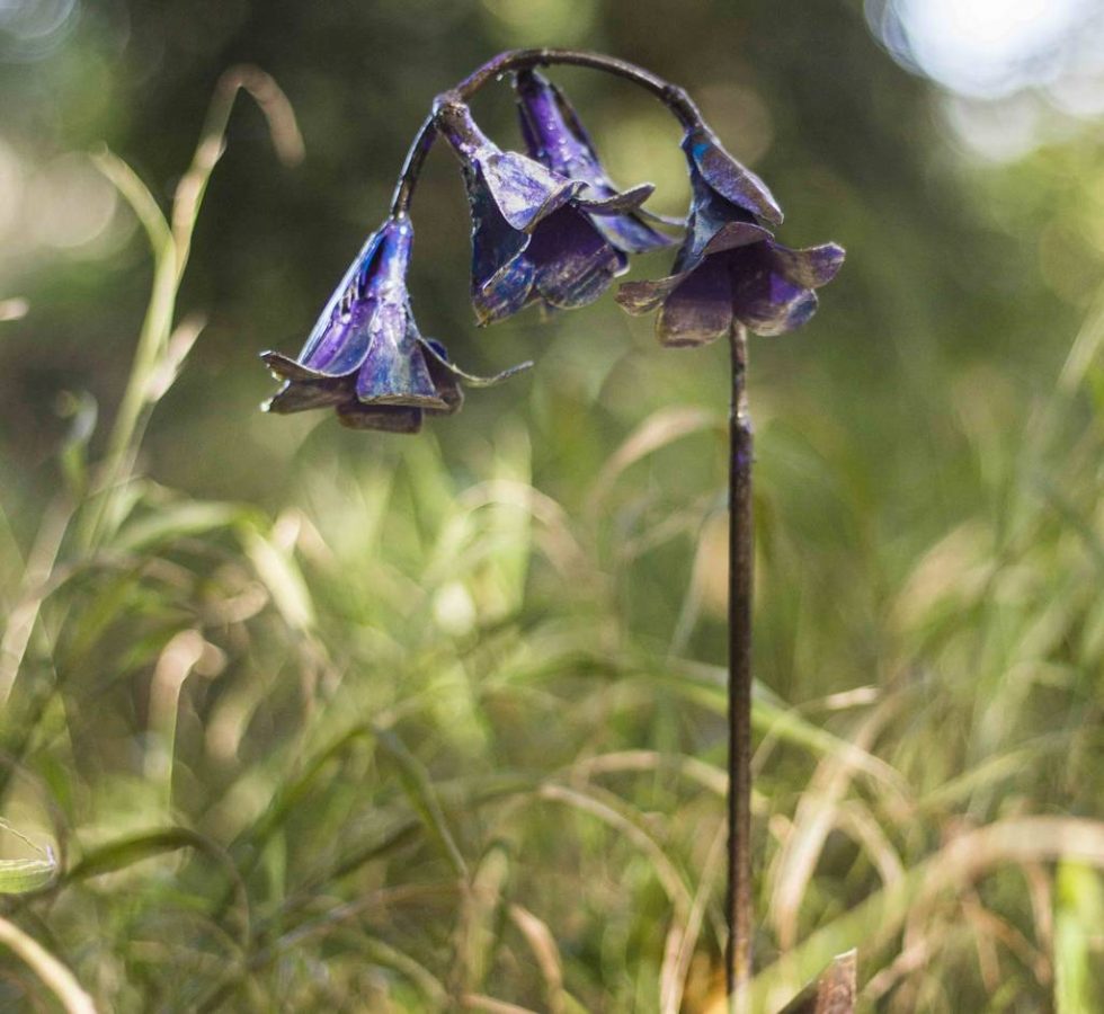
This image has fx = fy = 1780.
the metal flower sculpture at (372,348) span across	6 centimetres
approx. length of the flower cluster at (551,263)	15 centimetres
